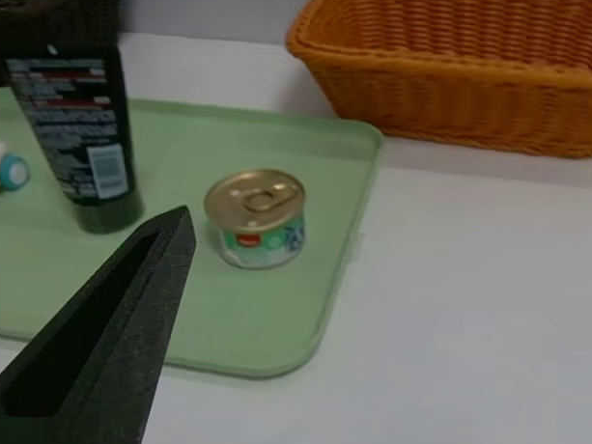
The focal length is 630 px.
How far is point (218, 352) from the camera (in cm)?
35.7
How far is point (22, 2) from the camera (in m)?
0.50
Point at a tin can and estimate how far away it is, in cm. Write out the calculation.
Pixel: (253, 202)
Edge pixels: (210, 218), (303, 218)
Apparent span = 303 − 210 = 93 px
Actual span ≈ 5.8 cm
Depth = focal length × actual span / apparent span = 630 × 5.8 / 93 = 39.3 cm
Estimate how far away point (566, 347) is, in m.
0.36
